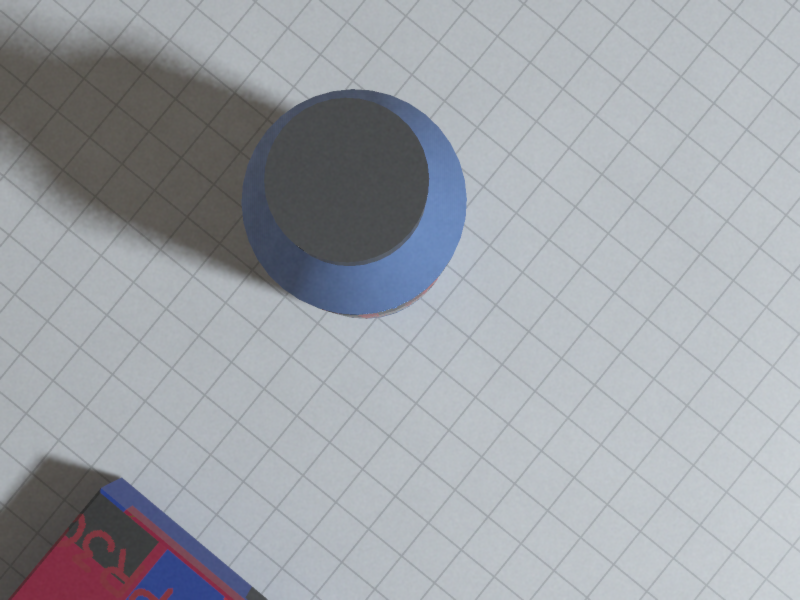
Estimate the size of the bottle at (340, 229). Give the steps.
True span: about 4.7 cm
Endpoints: (308, 303), (399, 99)
Apparent span = sqrt((399 - 308)^2 + (303 - 99)^2) = 223 px
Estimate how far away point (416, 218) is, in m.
0.230
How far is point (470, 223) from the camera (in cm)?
35.1
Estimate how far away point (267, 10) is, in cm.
35.3
